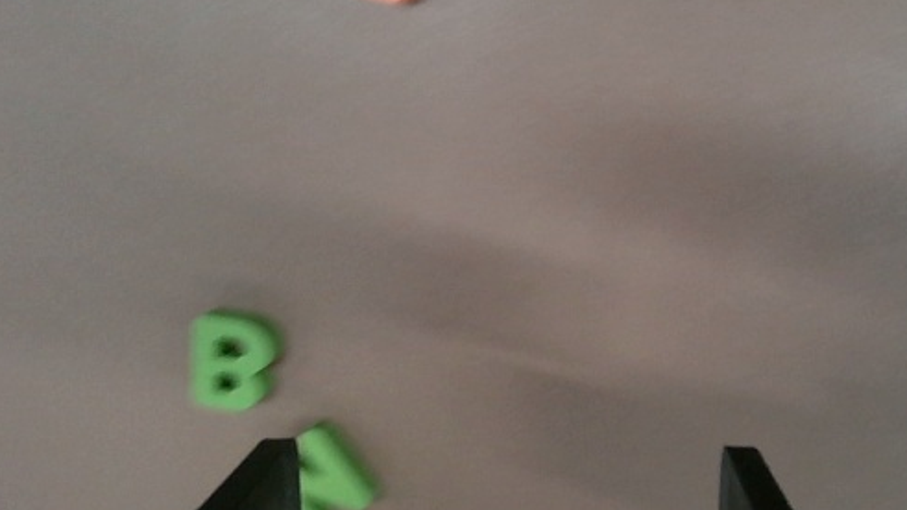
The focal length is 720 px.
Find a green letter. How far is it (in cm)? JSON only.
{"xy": [231, 348], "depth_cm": 23.2}
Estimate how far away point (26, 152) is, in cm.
22.2
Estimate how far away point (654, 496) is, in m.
0.23
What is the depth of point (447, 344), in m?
0.22
